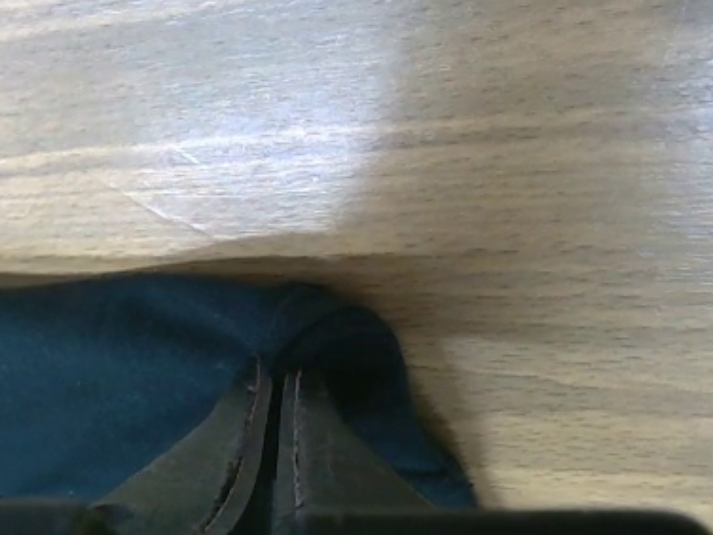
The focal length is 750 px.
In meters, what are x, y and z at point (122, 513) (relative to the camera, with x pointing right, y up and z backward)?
(-0.023, -0.024, -0.073)

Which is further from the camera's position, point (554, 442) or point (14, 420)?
point (14, 420)

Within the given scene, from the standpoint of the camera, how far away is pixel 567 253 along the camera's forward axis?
0.446 ft

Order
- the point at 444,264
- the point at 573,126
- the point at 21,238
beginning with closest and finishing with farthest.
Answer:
the point at 573,126 → the point at 444,264 → the point at 21,238

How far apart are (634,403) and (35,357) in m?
0.134

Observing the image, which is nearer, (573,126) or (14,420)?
(573,126)

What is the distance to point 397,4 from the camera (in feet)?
0.390

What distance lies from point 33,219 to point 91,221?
1.6 centimetres

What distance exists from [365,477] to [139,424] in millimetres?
106

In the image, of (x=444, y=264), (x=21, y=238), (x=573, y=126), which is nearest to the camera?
(x=573, y=126)

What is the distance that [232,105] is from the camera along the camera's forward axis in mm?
136

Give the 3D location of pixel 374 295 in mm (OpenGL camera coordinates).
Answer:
(3, -6, -152)

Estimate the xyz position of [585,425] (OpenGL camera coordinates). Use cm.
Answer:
(4.7, -3.3, -15.7)

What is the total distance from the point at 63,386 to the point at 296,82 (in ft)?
0.321

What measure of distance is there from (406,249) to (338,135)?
2.6 cm

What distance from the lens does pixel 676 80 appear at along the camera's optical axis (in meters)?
0.115

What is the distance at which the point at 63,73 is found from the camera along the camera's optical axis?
0.141m

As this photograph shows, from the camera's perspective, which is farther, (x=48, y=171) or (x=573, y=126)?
(x=48, y=171)

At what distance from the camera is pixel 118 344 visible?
16.5 centimetres

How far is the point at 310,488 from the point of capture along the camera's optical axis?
3.22 inches

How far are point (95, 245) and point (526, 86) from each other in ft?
0.321

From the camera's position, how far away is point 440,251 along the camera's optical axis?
0.468ft

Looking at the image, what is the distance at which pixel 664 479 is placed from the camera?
6.28 inches
